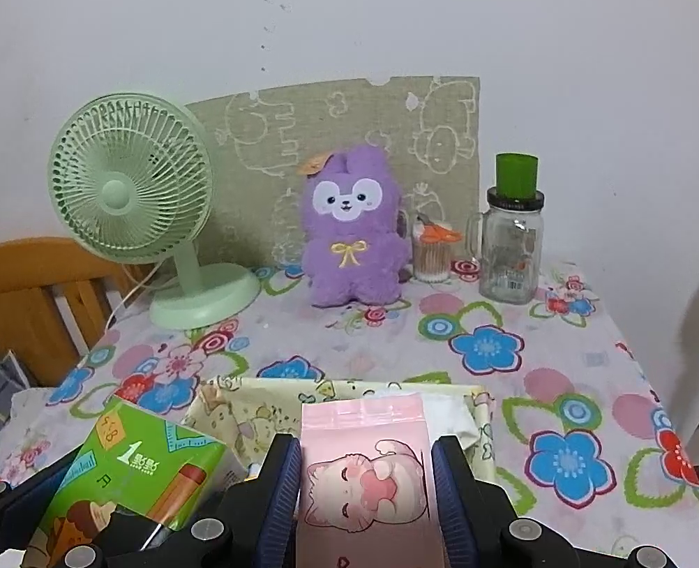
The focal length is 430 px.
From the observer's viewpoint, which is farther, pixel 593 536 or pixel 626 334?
pixel 626 334

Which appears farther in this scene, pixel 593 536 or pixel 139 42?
pixel 139 42

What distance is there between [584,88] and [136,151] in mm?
605

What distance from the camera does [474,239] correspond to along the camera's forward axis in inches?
25.83

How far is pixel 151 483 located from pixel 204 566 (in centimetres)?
4.9

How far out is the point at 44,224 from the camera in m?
0.716

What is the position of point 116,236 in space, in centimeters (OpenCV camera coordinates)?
(-27.8, -6.4, 46.2)

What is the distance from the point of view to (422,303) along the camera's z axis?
1.848 feet

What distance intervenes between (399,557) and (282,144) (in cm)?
61.8

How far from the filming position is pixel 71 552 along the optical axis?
6.0cm

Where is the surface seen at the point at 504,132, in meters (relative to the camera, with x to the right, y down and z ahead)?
(0.225, -0.229, 0.581)

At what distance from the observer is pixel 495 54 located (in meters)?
0.528

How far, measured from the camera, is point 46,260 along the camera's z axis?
2.381 feet

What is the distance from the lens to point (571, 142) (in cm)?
56.8

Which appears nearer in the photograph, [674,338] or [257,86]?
[257,86]

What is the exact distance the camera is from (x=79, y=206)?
0.447m

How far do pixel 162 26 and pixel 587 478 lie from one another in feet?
2.617
